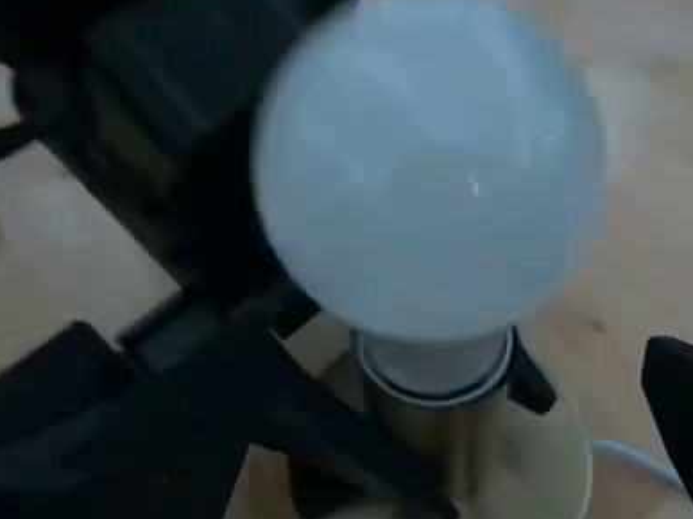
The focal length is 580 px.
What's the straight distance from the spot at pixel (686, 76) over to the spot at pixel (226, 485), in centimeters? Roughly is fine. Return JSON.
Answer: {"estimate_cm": 36}
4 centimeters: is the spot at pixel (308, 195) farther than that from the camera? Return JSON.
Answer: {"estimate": true}
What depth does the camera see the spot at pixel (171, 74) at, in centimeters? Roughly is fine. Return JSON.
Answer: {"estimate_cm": 12}
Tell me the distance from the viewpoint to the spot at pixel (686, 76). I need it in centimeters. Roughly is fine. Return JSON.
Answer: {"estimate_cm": 34}
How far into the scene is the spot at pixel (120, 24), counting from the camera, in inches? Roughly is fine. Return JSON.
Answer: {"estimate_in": 5}
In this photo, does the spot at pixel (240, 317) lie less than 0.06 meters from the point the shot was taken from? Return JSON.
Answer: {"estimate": false}
